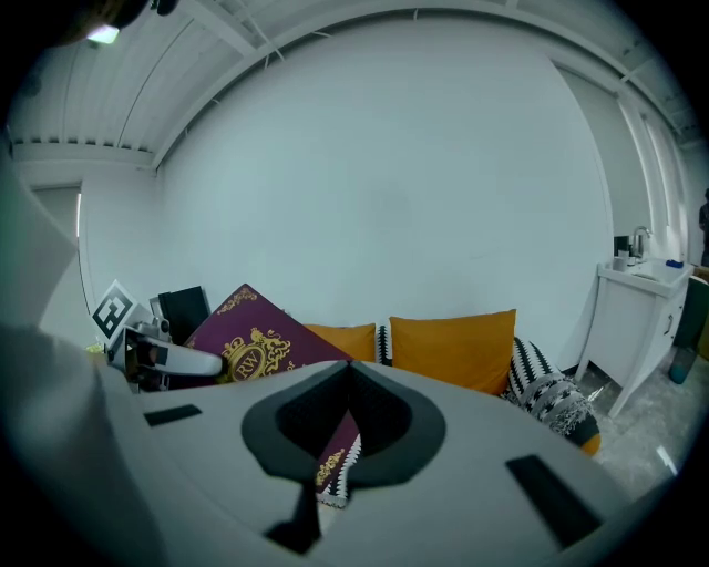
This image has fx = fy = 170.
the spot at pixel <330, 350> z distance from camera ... 0.19 meters
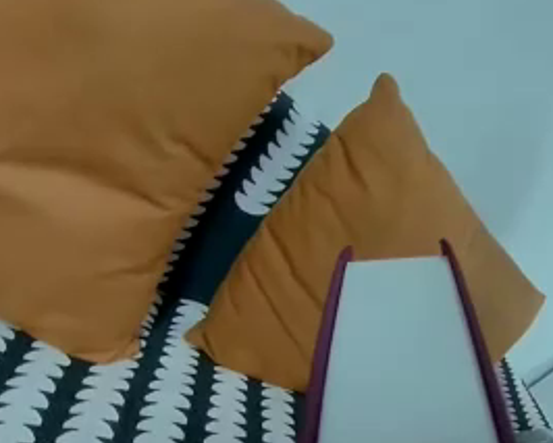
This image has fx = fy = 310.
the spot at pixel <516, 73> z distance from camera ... 0.43 meters
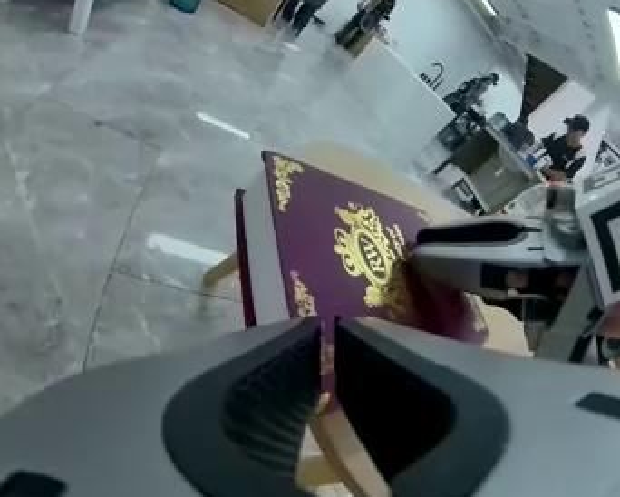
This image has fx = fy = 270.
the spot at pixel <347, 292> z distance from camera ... 0.16 meters
